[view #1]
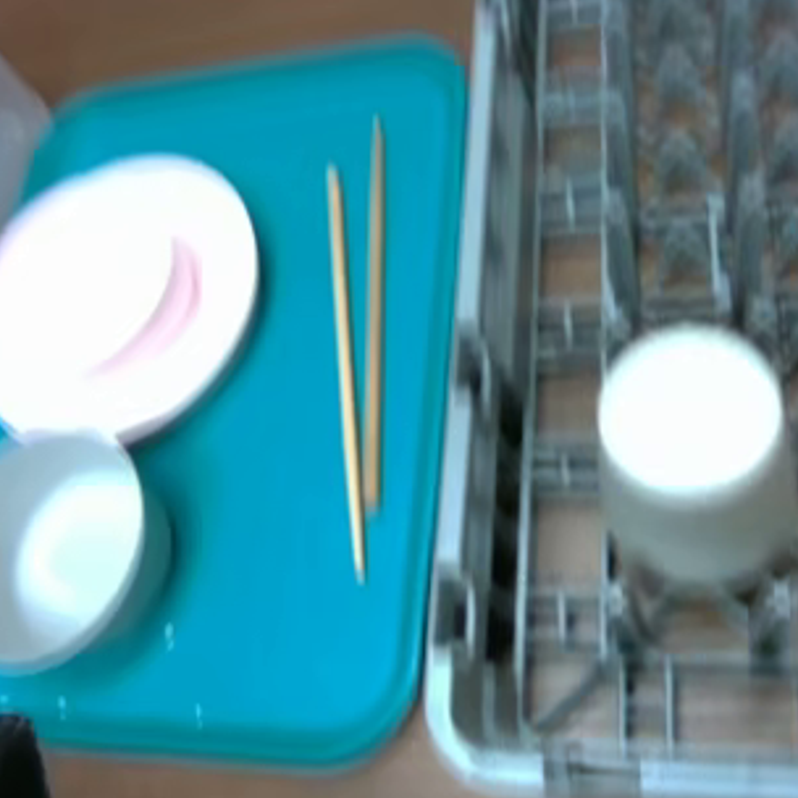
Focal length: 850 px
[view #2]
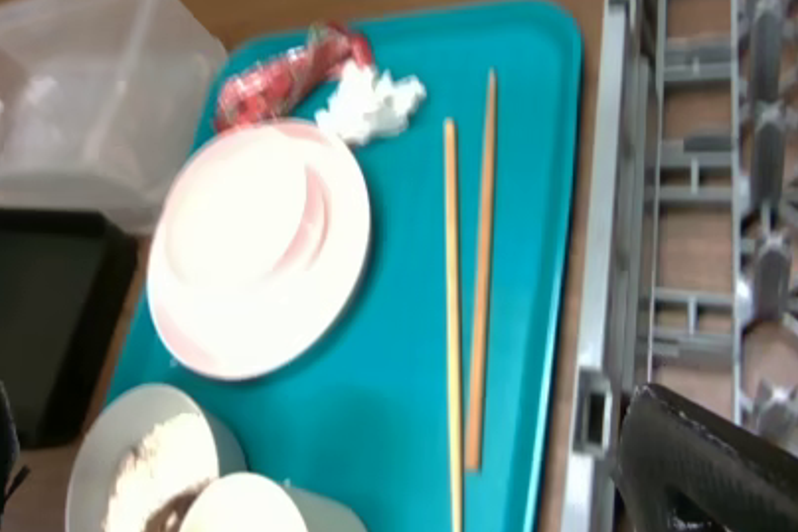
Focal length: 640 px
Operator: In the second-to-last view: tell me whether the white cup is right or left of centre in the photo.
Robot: right
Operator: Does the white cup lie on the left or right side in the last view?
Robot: left
